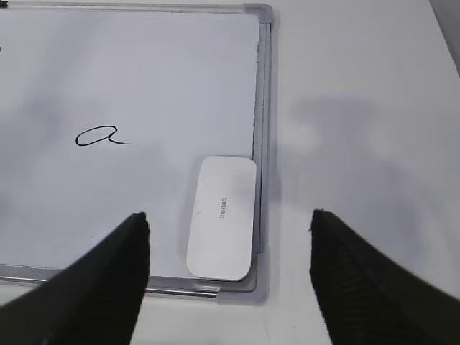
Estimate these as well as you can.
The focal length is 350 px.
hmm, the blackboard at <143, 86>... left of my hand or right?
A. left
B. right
A
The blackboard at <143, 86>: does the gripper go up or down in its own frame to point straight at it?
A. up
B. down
B
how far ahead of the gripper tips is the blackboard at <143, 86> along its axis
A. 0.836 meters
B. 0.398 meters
B
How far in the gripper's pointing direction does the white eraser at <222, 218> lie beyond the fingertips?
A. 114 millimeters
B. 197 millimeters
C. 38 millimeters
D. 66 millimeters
B
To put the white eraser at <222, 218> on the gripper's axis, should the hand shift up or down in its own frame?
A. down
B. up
A
